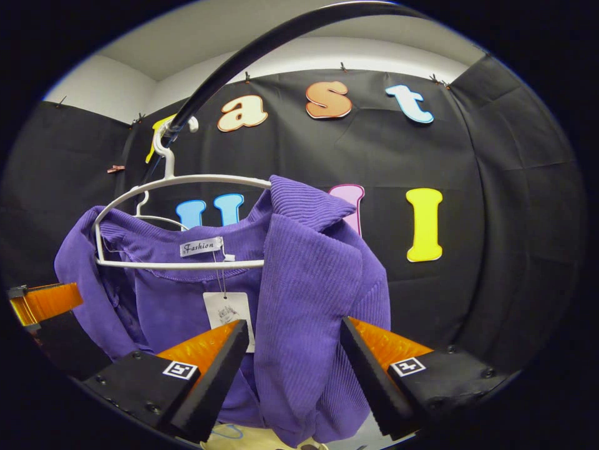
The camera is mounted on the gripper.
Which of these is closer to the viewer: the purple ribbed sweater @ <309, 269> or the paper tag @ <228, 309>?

The purple ribbed sweater

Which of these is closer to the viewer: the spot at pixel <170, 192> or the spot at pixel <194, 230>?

The spot at pixel <194, 230>

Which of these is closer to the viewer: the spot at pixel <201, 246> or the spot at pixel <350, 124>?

The spot at pixel <201, 246>

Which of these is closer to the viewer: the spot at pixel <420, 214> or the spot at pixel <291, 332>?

The spot at pixel <291, 332>

